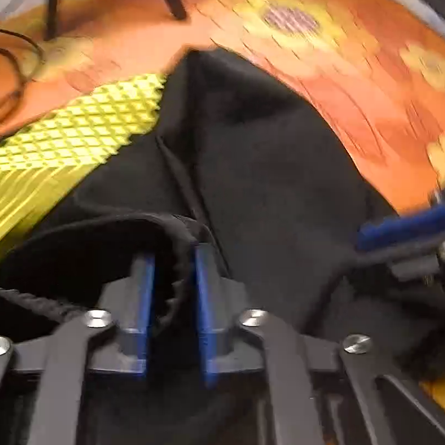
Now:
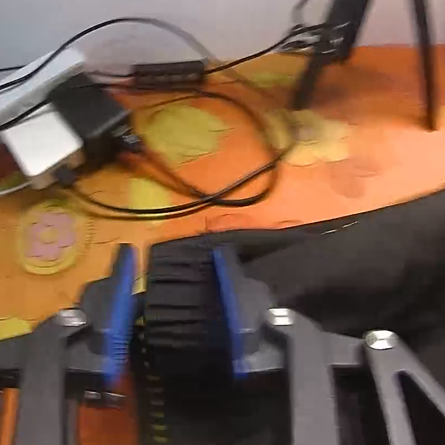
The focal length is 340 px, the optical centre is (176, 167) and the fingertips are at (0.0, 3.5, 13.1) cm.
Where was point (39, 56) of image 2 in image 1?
out of view
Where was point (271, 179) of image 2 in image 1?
[17, 99]
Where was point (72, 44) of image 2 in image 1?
out of view
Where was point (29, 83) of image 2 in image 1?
out of view
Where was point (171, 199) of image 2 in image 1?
out of view
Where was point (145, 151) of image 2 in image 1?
out of view
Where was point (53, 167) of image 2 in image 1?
out of view
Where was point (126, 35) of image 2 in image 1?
out of view
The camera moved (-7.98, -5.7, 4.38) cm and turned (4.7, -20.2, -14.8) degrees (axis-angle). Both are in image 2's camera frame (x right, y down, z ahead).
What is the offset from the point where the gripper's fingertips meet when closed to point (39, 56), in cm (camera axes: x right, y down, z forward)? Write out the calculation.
Same point in image 1: out of view, so can't triangulate
Depth ≈ 29.8 cm
Right of the camera ≈ -13.2 cm
Down from the camera ≈ -10.7 cm
From the fingertips = (right, down, depth) - fingertips = (-13.2, -10.7, 29.8) - (0.0, 3.5, 13.1) = (-13.2, -14.2, 16.7) cm
Between the fingers? no
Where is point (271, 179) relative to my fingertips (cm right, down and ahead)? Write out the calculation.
Same point in image 1: (17, 99)
Lens distortion: too large to triangulate
Depth ≈ 22.0 cm
Right of the camera ≈ 6.3 cm
Down from the camera ≈ 0.9 cm
From the fingertips = (right, down, depth) - fingertips = (6.3, 0.9, 22.0) - (0.0, 3.5, 13.1) = (6.3, -2.6, 8.9) cm
Between the fingers? no
